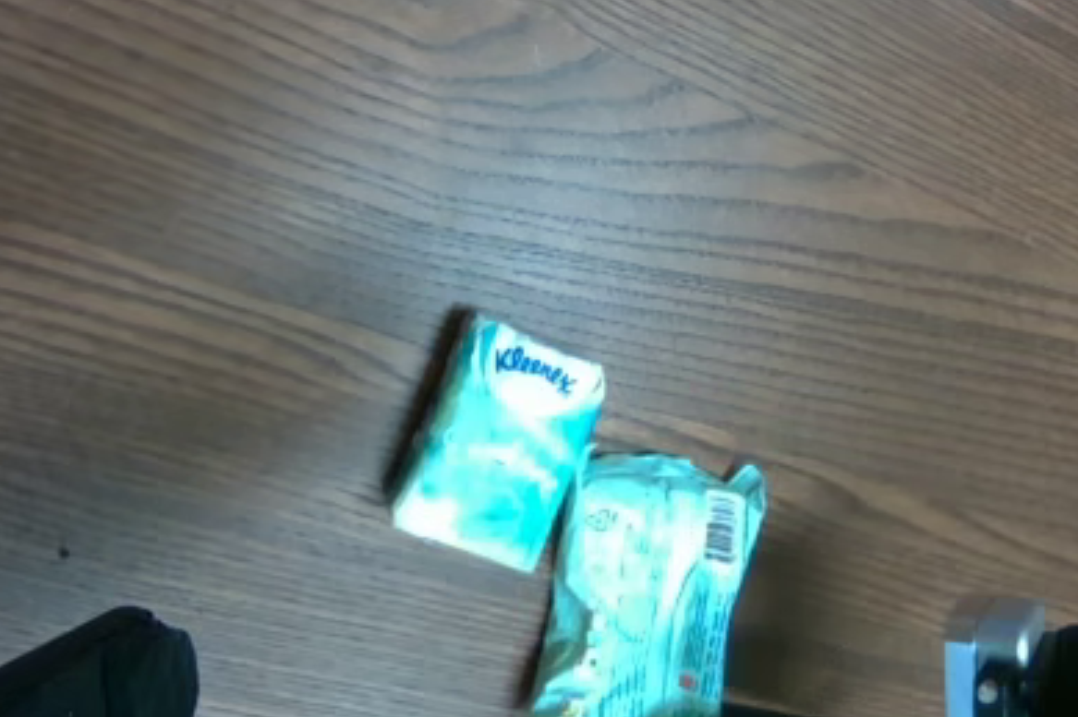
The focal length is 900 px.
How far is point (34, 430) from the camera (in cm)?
27.8
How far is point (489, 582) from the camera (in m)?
0.331
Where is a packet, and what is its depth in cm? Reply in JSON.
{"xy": [660, 524], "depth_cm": 32.2}
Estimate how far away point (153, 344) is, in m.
0.286
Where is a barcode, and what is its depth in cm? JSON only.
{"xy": [721, 499], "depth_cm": 33.1}
